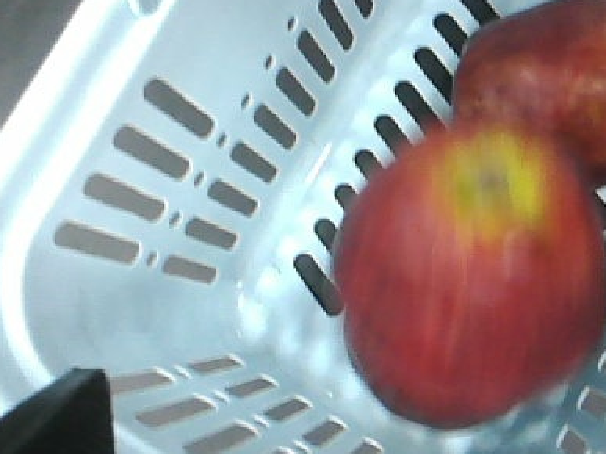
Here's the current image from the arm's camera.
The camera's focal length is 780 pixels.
The breadth of the dark apple located at (468, 268) is about 8.5 centimetres.
The distance from the camera to the basket located at (146, 218) is 24.8 centimetres.
Relative to the camera, the dark apple located at (468, 268) sits at a depth of 20.1 centimetres.
